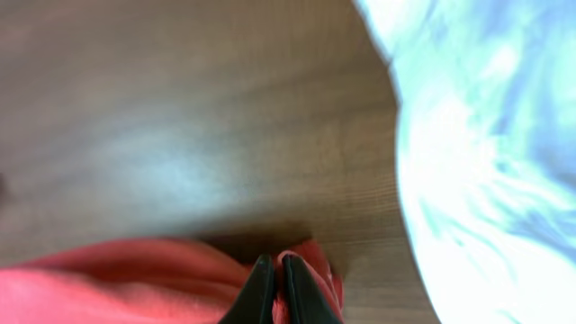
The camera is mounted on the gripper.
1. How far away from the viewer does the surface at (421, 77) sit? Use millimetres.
Around 268 millimetres.
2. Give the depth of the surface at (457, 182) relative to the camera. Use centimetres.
Around 25.7 centimetres.
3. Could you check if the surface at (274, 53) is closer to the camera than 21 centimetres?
No.
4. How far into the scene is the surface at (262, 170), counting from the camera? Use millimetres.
Around 327 millimetres.
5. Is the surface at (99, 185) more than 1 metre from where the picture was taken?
No.
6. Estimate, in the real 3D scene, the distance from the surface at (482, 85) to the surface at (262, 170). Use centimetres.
Around 22.4 centimetres.
